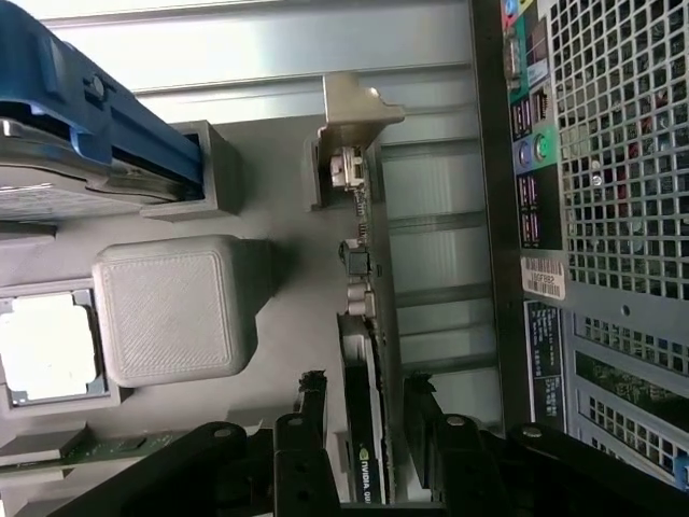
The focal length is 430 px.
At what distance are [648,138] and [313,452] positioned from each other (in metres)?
0.131

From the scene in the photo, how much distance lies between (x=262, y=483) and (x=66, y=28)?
242mm

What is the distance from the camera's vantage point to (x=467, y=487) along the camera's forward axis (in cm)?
7.7

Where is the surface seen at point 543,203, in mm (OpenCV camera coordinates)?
(90, -27, 189)

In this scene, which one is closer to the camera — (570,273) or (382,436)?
(382,436)

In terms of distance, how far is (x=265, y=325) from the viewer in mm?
224

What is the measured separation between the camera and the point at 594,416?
0.203 metres

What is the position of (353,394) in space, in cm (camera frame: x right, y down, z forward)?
(0.4, 4.7, 15.3)

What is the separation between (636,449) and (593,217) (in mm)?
100

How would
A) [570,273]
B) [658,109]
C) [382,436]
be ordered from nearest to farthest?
[658,109]
[382,436]
[570,273]

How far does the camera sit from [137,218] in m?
0.215

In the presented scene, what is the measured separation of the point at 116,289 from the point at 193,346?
1.8 cm

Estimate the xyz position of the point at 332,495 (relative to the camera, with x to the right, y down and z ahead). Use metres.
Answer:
(-0.002, 0.041, 0.075)

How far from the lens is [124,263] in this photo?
0.081m

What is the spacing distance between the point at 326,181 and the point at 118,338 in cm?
13.3

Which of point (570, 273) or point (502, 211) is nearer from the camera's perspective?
point (570, 273)

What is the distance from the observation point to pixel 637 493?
7.6 centimetres

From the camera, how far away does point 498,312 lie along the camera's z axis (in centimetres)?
21.9

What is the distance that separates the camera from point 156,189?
15.3cm

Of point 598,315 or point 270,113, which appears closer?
point 598,315

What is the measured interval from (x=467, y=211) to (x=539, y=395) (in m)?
0.104

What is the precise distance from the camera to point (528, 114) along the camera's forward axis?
19.2 centimetres

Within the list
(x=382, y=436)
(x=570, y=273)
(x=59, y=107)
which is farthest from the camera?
(x=570, y=273)
